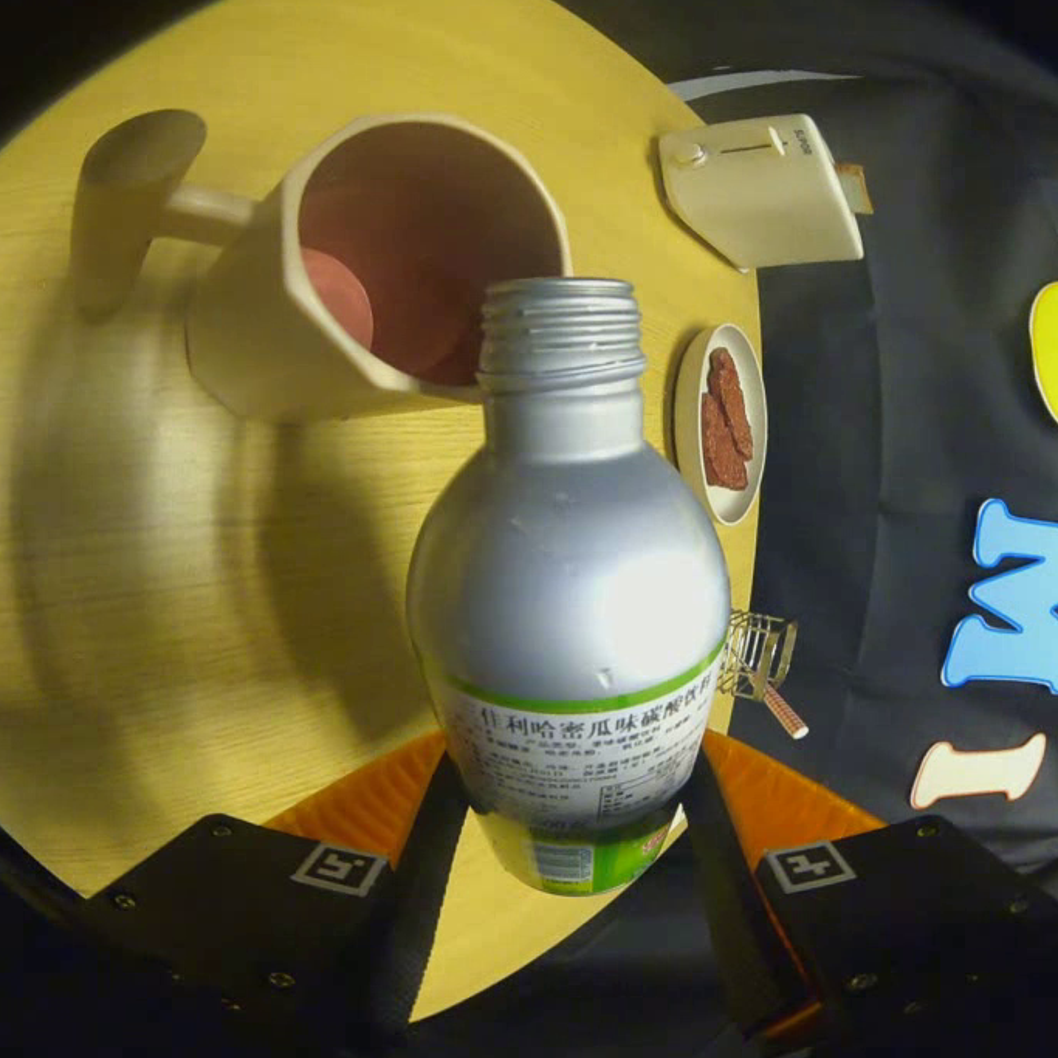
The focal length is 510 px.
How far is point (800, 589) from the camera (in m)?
0.730
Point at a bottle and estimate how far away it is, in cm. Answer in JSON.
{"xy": [569, 577], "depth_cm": 7.5}
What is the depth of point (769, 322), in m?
0.696
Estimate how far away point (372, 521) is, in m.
0.228
